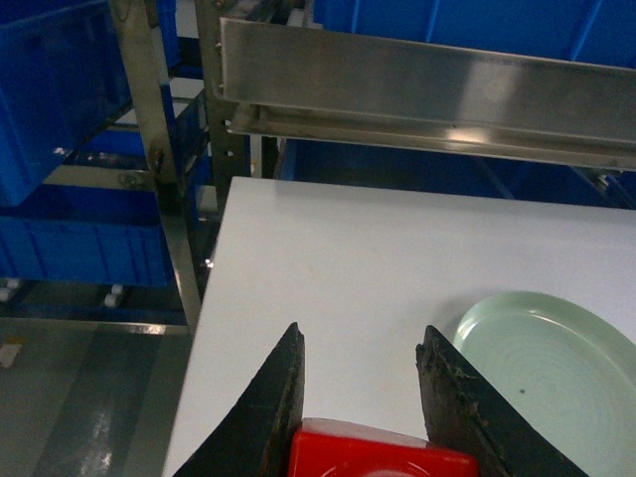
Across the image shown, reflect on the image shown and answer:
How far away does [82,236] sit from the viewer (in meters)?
0.852

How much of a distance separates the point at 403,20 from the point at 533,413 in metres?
0.339

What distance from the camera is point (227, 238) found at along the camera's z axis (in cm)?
40.7

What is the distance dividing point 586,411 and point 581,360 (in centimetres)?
5.1

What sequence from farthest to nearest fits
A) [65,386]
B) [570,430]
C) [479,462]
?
1. [65,386]
2. [570,430]
3. [479,462]

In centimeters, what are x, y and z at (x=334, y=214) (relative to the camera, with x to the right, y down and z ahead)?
(1.2, -3.9, 45.4)

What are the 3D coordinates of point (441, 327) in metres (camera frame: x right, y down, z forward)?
(0.108, 0.073, 0.363)

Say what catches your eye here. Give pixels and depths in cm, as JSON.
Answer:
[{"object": "red block", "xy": [377, 455], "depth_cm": 6.7}]

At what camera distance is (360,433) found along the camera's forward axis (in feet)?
0.240

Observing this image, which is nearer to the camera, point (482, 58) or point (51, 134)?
point (482, 58)

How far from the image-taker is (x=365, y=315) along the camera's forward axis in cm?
36.5

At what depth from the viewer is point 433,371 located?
0.085m

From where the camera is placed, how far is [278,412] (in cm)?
6.8

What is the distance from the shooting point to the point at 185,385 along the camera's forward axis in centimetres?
30.1

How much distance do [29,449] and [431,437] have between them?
1.140 meters

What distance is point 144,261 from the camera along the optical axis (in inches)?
35.64

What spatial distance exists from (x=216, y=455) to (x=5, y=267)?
1102 mm

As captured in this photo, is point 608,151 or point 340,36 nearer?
point 340,36
